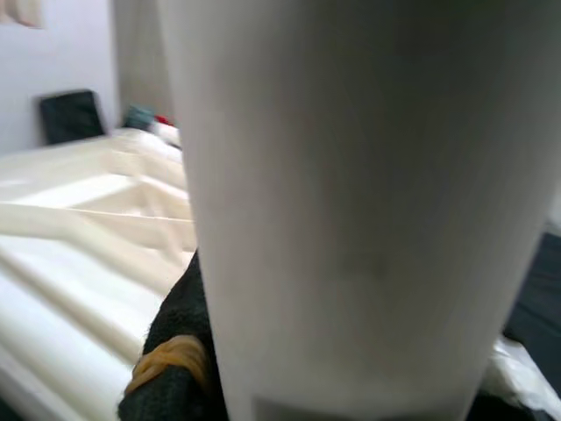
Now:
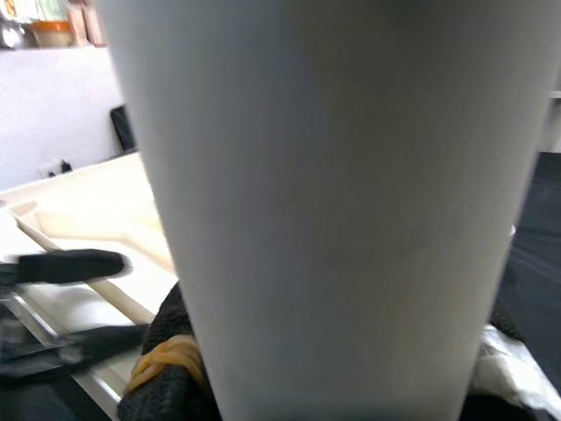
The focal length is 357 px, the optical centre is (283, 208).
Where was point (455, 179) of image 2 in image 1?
out of view
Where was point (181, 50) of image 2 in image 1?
out of view
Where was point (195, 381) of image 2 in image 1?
on the gripper
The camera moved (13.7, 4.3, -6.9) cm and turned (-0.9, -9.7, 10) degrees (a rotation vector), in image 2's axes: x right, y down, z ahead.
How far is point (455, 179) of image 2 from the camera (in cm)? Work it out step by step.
In image 1: out of view, so can't triangulate
Depth ≈ 4.9 cm
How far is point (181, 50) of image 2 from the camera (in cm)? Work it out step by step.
In image 1: out of view, so can't triangulate
Depth ≈ 4.7 cm
